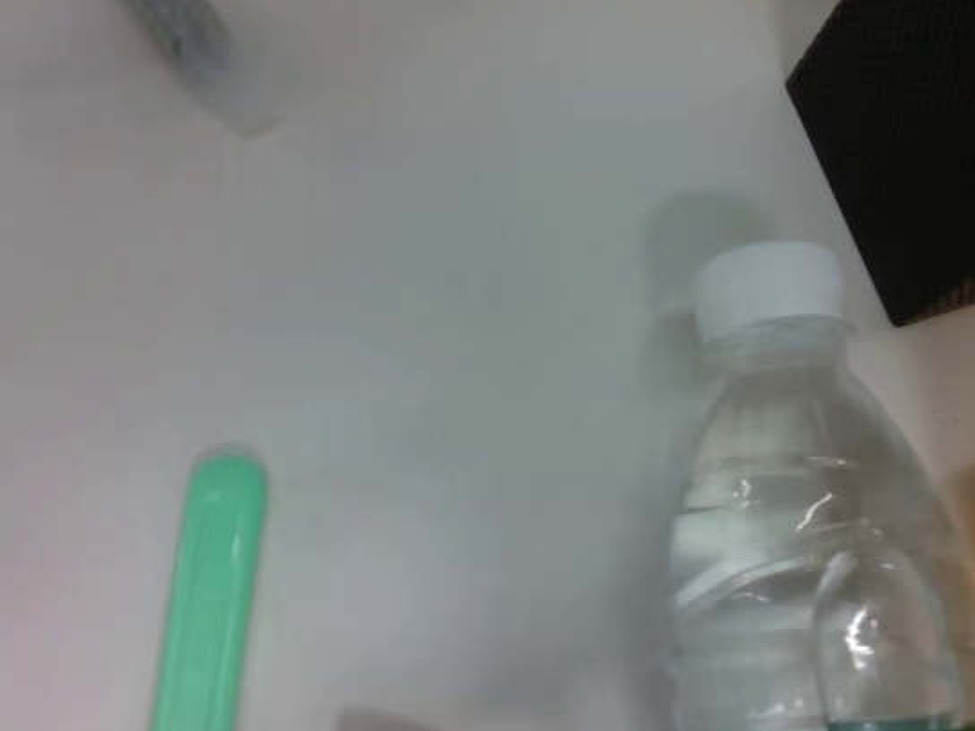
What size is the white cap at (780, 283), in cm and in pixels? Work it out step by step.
True size ≈ 3.1 cm
Endpoints: (694, 299), (839, 273)
Size in pixels = √((839 - 694)² + (299 - 273)²) = 147 px
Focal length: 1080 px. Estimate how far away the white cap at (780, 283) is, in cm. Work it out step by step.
Distance from the camera = focal length × true size / size in pixels = 1080 × 3.1 / 147 = 22.8 cm
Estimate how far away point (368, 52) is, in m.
0.264
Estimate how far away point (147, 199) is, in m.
0.244
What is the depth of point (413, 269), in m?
0.250
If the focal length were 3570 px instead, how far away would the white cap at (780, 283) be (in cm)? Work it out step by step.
Distance from the camera = focal length × true size / size in pixels = 3570 × 3.1 / 147 = 75.3 cm
